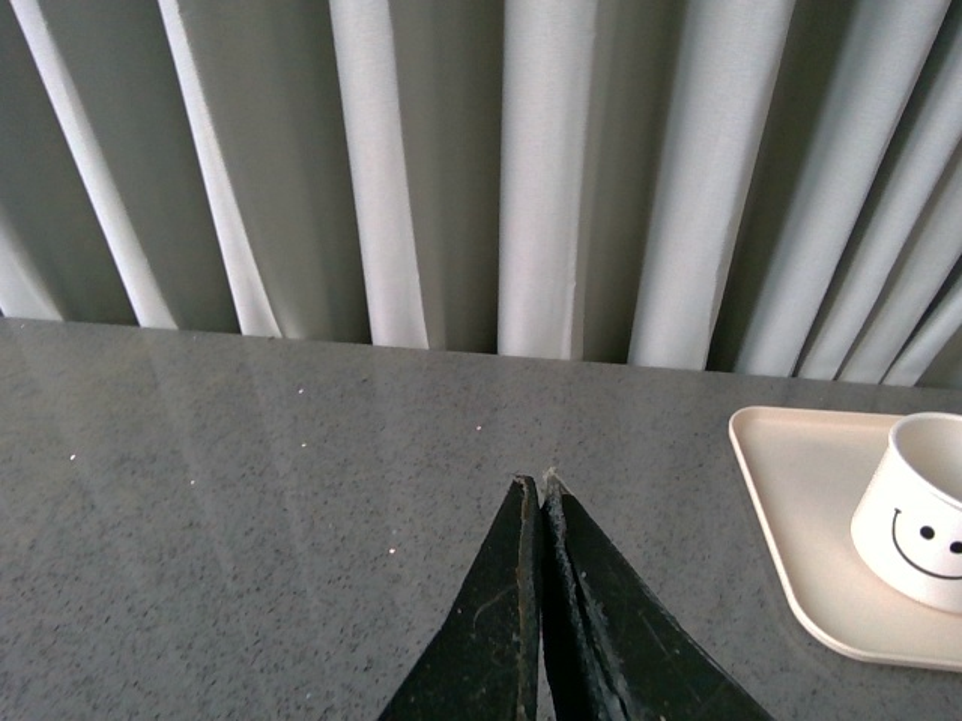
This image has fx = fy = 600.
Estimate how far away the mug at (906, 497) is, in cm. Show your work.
Real span: about 10.7 cm
Endpoints: (906, 416), (906, 594)
Span in the image = 594 - 416 = 178 px
Distance = focal length * real span / span in the image = 600 * 10.7 / 178 = 36.1 cm
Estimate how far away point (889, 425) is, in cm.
50.3
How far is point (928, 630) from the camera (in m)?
0.347
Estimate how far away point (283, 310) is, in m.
0.600
